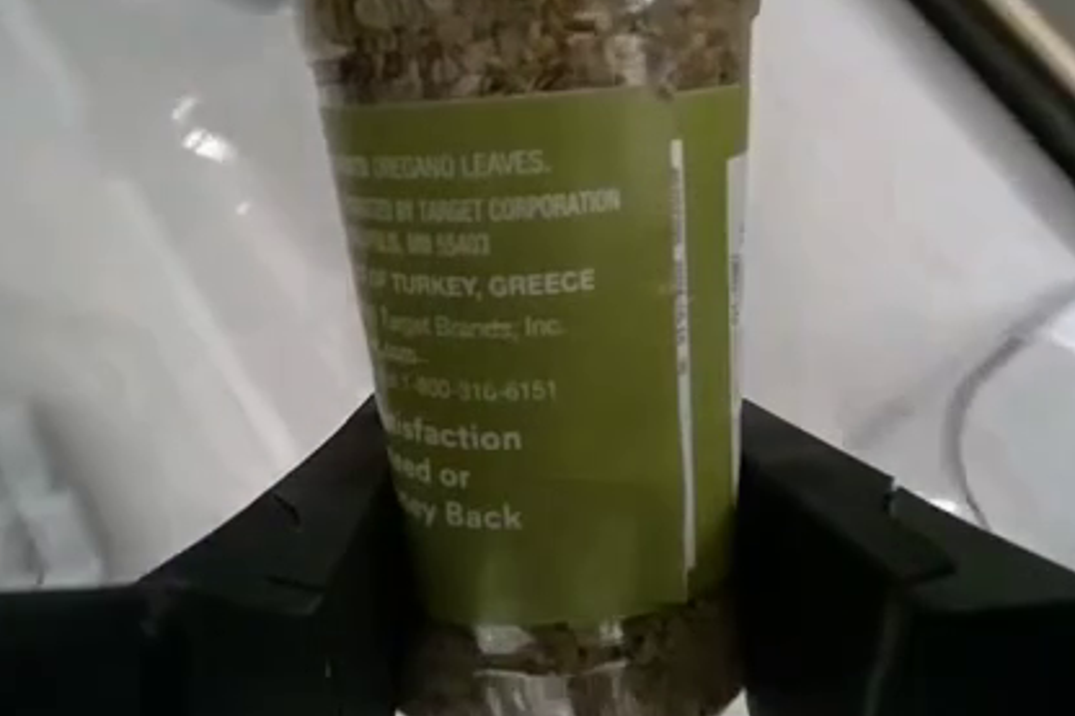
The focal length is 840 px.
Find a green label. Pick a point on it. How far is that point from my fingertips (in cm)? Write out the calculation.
Where the fingertips would meet: pixel (558, 419), depth ≈ 10.9 cm
Green label: pixel (541, 221), depth ≈ 6.5 cm
Forward = object depth - fingertip depth = 6.5 - 10.9 = -4.4 cm
Right of the fingertips ≈ -0.6 cm
Down from the fingertips ≈ -2.3 cm
Total distance = sqrt(forward^2 + right^2 + down^2) = sqrt((-4.4)^2 + (-0.6)^2 + (-2.3)^2) = 5.0 cm
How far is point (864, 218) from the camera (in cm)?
36.3
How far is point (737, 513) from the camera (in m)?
0.080
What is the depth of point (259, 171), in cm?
38.7
